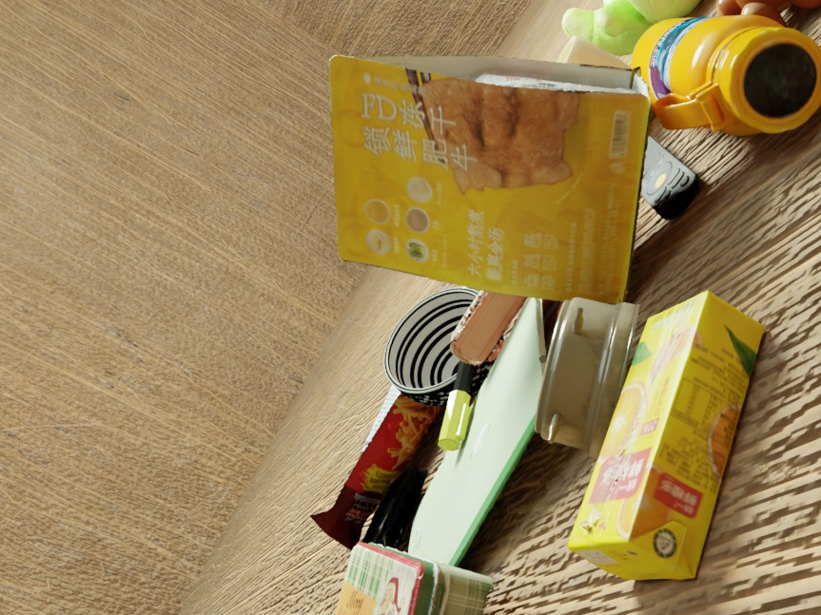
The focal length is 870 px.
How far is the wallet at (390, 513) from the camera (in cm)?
82.5
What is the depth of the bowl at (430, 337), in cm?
85.1
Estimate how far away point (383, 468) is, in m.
0.88
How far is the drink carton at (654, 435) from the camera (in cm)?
42.7
